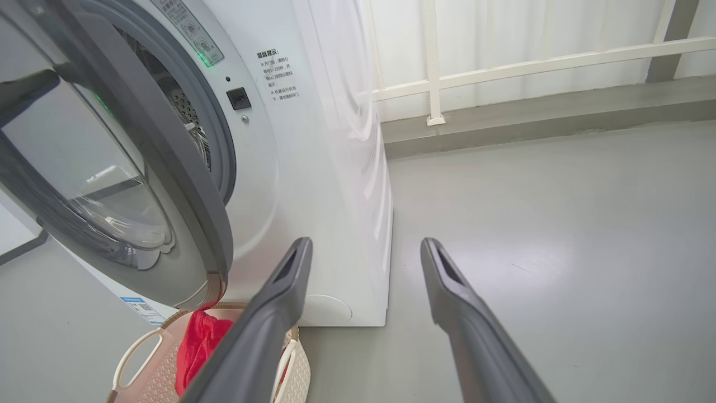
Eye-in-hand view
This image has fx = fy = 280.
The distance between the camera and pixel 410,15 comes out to 95.6 centimetres.
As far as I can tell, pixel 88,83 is 15.9 centimetres from the camera.
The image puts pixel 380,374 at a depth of 46.3 centimetres.
